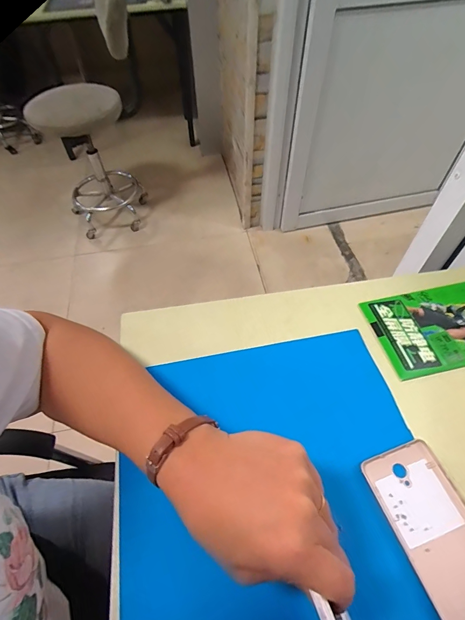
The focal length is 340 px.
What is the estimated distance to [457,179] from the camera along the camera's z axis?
0.439 meters

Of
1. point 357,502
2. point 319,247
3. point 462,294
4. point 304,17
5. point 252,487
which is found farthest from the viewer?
point 319,247

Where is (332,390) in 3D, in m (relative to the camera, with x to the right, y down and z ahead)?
(0.110, 0.088, 0.366)

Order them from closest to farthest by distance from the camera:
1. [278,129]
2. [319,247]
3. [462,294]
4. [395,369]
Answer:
[395,369], [462,294], [278,129], [319,247]

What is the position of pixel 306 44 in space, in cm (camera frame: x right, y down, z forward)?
(22.8, -82.0, 103.4)

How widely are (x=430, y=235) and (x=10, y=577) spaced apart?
0.595 meters

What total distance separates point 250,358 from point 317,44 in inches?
43.91

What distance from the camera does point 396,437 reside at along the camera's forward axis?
333mm

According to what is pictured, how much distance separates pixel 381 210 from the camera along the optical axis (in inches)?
62.86

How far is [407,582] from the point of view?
10.42 inches

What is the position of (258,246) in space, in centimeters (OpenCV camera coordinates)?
(12.0, -29.9, 157.3)

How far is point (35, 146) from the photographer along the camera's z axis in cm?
191.8

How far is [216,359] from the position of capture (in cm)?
38.3

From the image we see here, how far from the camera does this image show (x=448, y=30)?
43.05 inches

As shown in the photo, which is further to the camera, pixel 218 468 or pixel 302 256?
pixel 302 256

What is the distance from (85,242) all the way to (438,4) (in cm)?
153.4

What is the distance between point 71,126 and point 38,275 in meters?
0.661

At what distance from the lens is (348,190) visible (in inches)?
58.84

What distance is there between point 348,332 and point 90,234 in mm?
1420

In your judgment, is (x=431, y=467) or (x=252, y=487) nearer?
(x=252, y=487)

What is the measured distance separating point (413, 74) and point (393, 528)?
1444 mm

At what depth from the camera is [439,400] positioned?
0.353 m
